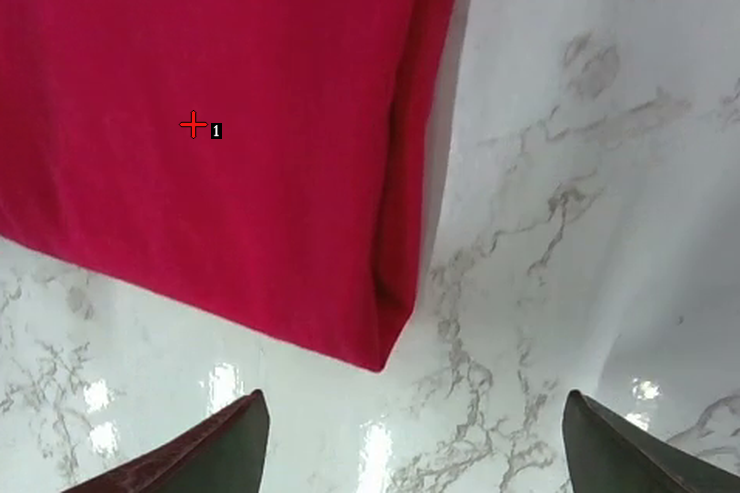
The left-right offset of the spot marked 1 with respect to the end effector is 5.9 cm left.
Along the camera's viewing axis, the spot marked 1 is 16.3 cm out.
